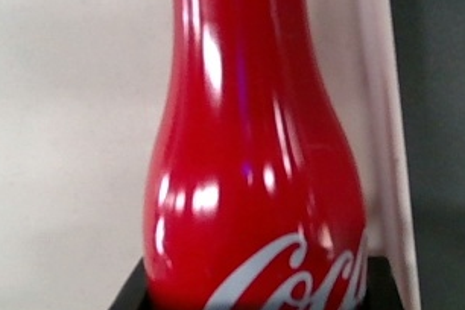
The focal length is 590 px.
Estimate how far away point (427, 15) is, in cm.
15.4
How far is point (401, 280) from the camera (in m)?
0.173
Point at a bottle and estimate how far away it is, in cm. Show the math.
Position in the image: (254, 208)
Endpoints: (154, 151), (350, 151)
Size in pixels = 350 - 154 = 196 px
True size ≈ 4.0 cm
Distance = focal length × true size / size in pixels = 590 × 4.0 / 196 = 12.0 cm
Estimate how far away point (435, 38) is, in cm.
15.5
